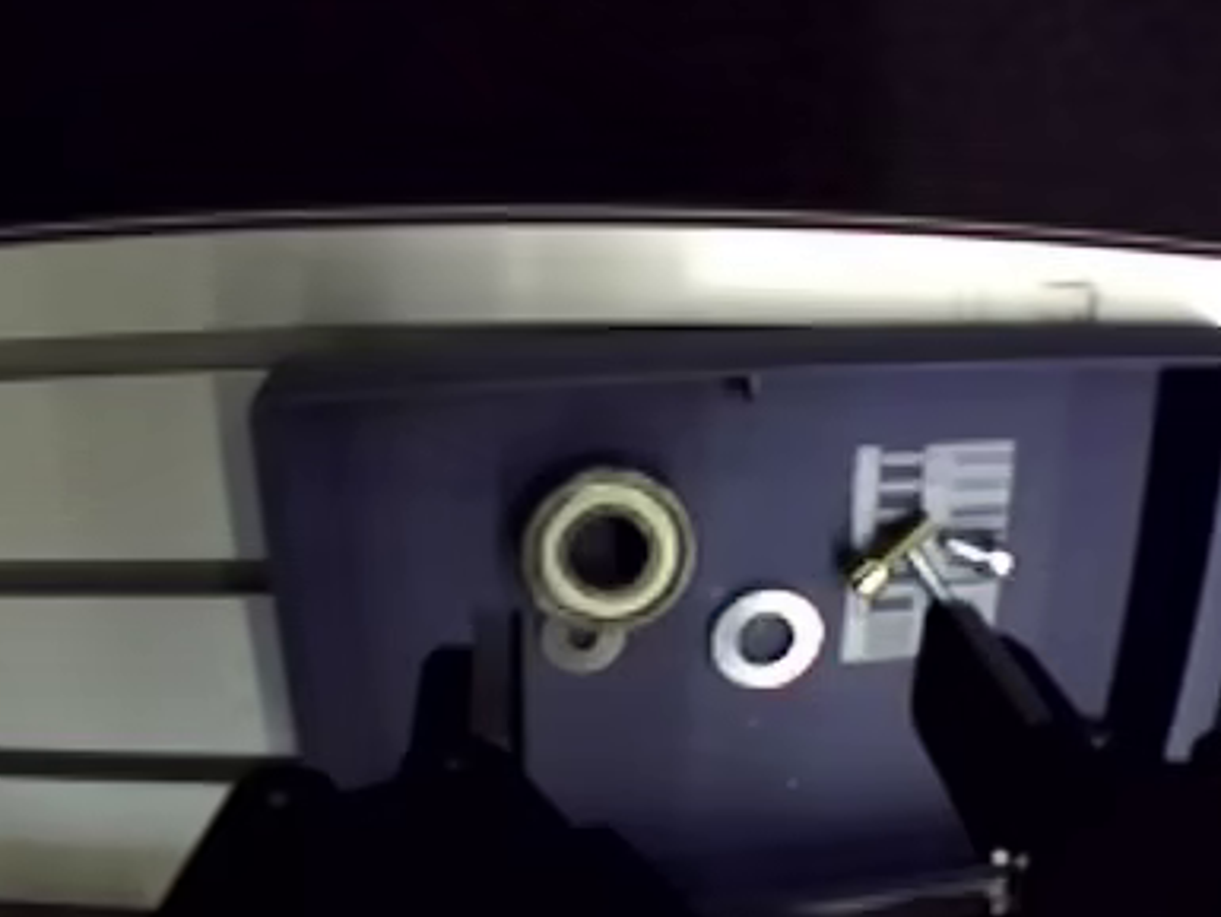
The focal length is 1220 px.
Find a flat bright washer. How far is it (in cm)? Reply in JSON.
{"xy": [769, 639], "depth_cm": 25.8}
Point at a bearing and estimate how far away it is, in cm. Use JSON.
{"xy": [610, 544], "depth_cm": 24.6}
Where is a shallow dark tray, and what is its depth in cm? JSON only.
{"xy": [398, 471], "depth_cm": 24.2}
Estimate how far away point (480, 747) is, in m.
0.132
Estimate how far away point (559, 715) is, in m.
0.265
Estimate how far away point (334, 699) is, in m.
0.250
